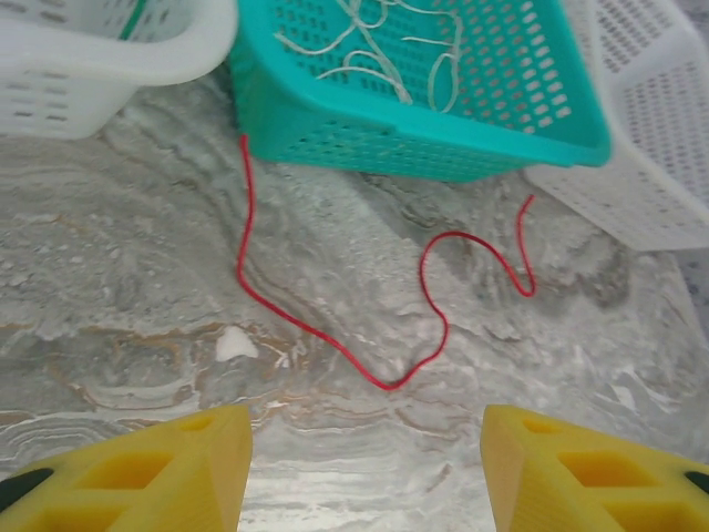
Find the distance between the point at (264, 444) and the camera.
Close to 215 millimetres.

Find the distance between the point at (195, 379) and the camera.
Close to 207 millimetres.

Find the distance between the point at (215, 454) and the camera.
Close to 74 millimetres.

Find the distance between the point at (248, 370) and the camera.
Close to 222 millimetres.

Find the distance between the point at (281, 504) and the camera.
Close to 210 millimetres.

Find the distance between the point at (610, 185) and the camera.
Close to 370 millimetres.

